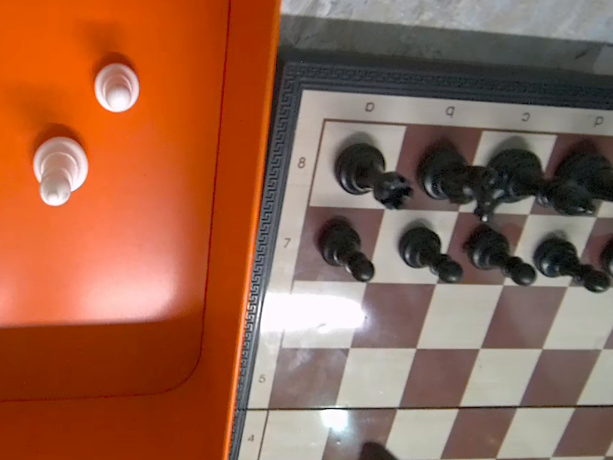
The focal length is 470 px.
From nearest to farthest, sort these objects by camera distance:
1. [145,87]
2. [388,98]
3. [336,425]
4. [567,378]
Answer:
[145,87] < [388,98] < [336,425] < [567,378]

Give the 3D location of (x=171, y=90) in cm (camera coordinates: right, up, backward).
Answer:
(-4.8, 4.7, -16.4)

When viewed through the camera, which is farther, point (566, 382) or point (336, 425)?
point (566, 382)

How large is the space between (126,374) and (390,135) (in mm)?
144

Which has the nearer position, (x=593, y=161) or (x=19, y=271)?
(x=19, y=271)

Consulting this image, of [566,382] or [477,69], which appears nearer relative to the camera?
[477,69]

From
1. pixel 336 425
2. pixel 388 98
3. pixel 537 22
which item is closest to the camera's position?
pixel 388 98

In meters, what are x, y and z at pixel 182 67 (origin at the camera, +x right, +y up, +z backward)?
(-0.044, 0.054, -0.162)

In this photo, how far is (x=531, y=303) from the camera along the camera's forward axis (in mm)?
252

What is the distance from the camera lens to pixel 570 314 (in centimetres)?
26.2

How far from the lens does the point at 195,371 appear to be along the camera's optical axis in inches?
8.55

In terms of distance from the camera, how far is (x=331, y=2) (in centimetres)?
17.8

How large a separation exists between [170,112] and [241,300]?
70 mm

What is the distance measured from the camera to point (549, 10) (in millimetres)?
214

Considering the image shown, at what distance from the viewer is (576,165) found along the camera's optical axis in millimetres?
221

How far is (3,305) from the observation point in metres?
0.169

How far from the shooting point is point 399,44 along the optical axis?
19.6cm

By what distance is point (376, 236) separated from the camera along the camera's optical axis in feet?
0.681

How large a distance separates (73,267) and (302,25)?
12.4 cm

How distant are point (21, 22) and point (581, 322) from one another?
0.266 meters

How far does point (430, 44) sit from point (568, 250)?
0.099 m

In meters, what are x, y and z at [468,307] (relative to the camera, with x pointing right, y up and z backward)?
(0.064, -0.030, -0.240)

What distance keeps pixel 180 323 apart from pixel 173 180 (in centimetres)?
6.3
